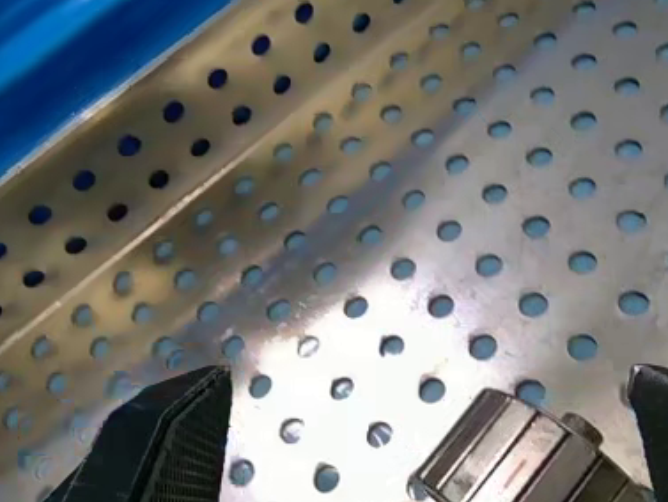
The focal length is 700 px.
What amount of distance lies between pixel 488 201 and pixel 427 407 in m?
0.056

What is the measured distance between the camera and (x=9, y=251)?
191 mm

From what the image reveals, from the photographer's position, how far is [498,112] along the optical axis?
0.190 meters

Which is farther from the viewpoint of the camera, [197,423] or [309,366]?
[309,366]

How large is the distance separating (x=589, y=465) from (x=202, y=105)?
0.457 feet

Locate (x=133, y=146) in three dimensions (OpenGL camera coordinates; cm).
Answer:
(-5.5, 2.8, -19.7)

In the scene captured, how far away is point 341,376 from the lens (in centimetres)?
16.4

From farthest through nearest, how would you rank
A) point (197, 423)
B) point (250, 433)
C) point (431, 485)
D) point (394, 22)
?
point (394, 22), point (250, 433), point (431, 485), point (197, 423)

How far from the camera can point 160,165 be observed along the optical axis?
20.4 centimetres

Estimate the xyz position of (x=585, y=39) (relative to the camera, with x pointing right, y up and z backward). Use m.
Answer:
(0.068, 0.057, -0.193)

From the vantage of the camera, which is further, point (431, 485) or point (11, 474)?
point (11, 474)

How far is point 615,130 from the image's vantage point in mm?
175

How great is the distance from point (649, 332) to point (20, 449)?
0.159 metres

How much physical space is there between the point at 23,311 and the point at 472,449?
0.138 m

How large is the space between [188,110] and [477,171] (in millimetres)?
81

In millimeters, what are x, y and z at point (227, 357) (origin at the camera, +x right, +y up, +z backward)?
(-27, -28, -177)

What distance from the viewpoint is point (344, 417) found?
6.19 inches

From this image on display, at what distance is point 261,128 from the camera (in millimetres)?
214

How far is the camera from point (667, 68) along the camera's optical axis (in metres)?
0.180

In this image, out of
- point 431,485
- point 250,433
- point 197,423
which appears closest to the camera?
point 197,423

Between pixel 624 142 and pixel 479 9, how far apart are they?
66 mm

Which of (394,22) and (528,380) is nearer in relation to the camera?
(528,380)

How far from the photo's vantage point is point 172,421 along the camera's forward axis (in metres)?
0.079
